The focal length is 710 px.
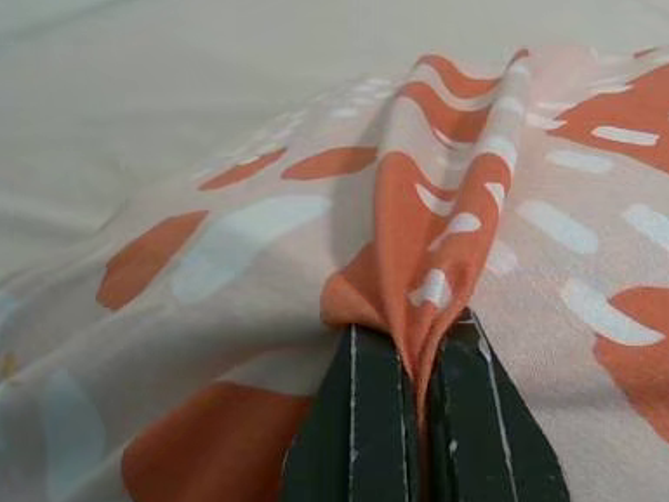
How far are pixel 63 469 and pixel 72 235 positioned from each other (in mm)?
360

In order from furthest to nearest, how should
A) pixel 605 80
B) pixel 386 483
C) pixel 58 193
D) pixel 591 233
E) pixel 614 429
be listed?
pixel 58 193, pixel 605 80, pixel 591 233, pixel 614 429, pixel 386 483

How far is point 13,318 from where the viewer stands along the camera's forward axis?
22.2 centimetres

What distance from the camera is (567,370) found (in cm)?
10.3

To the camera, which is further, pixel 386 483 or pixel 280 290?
pixel 280 290

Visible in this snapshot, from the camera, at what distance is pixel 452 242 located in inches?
4.30

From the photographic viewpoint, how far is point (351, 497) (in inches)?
2.76

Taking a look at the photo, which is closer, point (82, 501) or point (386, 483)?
point (386, 483)

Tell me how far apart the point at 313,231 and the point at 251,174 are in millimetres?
47

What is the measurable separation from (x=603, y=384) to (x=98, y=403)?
0.10m

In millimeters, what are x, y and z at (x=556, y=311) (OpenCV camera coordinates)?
(35, 10, 112)

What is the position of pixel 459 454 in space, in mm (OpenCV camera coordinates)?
(13, 21, 74)

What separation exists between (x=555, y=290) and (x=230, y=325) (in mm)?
54

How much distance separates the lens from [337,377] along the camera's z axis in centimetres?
8.5

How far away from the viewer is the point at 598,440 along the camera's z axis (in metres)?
0.10

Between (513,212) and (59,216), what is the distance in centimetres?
42.8

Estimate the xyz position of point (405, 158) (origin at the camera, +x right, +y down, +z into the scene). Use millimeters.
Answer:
(14, -18, 139)

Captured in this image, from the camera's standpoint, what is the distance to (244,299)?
4.75 inches

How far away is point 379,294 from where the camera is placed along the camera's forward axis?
0.10 metres

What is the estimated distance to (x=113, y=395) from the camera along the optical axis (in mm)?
142

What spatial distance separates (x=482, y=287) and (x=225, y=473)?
5.1cm

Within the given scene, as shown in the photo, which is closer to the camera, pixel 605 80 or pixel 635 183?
pixel 635 183

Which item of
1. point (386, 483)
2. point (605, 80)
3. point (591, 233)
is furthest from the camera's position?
point (605, 80)
